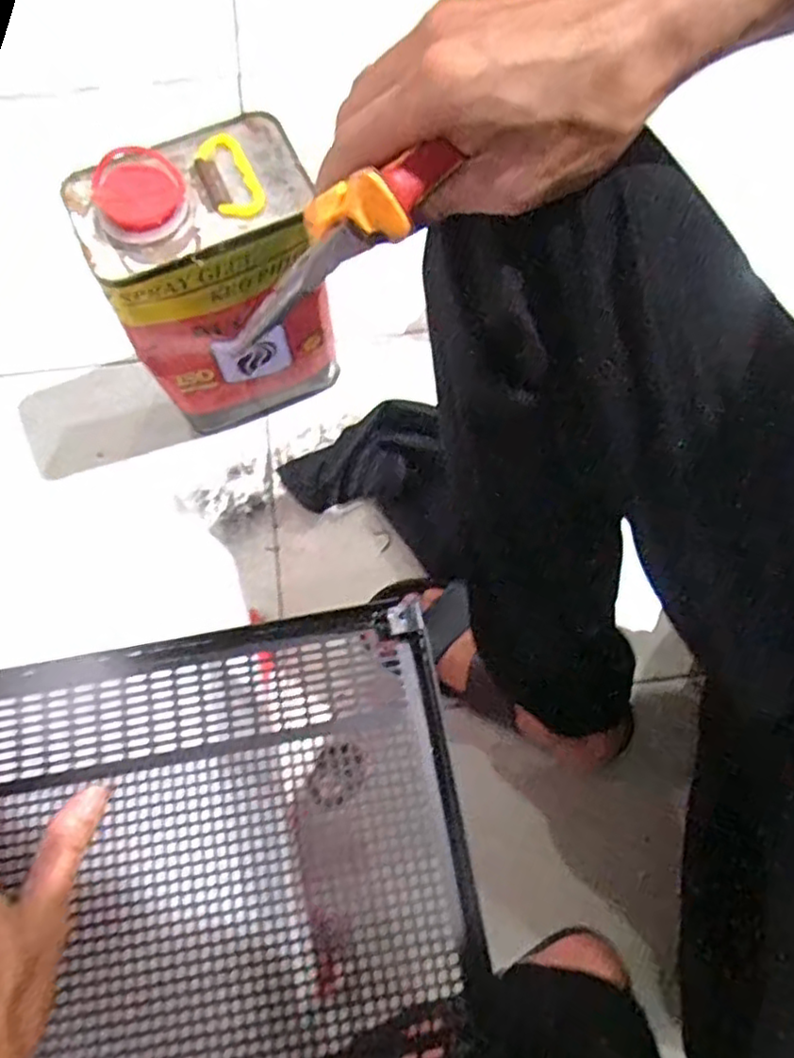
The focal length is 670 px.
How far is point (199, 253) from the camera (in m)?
0.536
